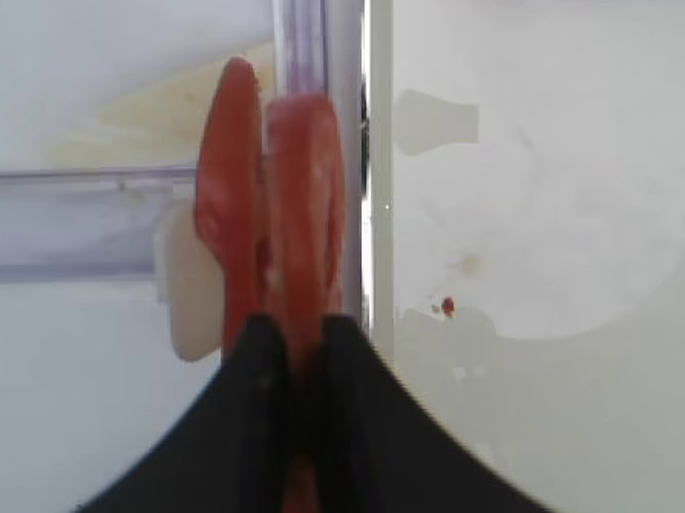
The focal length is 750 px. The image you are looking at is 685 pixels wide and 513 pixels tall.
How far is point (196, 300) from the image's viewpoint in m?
0.173

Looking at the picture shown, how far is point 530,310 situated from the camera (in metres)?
0.238

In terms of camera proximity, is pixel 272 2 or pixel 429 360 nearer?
pixel 272 2

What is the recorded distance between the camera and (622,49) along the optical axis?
0.212 metres

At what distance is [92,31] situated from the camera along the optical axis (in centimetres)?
20.6

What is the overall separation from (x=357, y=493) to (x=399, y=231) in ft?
0.521

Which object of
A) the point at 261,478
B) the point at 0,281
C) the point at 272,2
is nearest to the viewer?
the point at 261,478

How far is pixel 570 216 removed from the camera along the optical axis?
0.747ft

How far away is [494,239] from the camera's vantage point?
0.230 meters

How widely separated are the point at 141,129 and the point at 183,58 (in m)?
0.024

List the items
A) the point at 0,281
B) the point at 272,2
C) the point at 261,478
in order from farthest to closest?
1. the point at 0,281
2. the point at 272,2
3. the point at 261,478

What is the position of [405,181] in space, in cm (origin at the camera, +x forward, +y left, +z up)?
(22.3, -1.9, 2.2)

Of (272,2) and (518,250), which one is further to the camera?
(518,250)

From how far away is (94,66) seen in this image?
0.688ft

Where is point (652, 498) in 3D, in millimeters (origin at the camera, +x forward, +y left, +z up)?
(261, -100, -78)

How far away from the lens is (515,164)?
0.222 meters

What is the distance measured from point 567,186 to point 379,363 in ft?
0.467

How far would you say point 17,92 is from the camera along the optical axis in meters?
0.211

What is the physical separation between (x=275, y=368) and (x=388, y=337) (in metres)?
0.142

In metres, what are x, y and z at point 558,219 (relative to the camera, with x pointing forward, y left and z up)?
(0.228, -0.064, 0.011)

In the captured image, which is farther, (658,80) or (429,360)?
(429,360)

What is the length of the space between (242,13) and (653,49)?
11.5 centimetres
